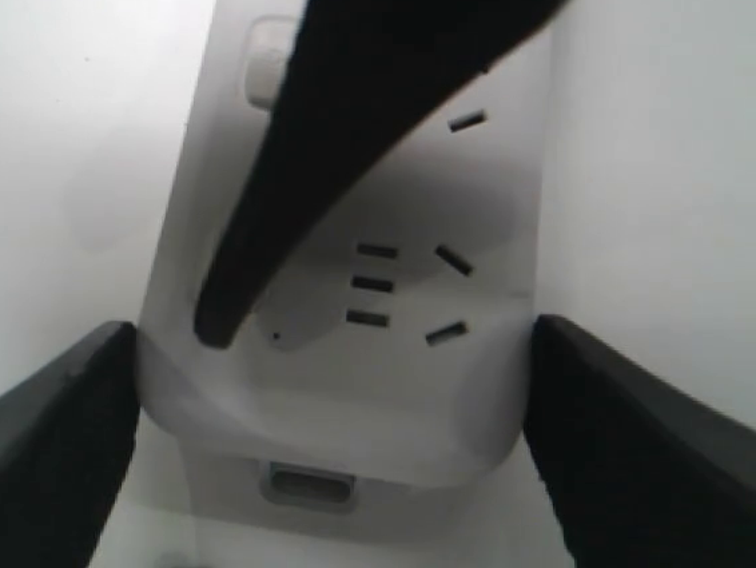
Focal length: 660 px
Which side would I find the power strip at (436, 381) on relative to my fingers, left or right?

right

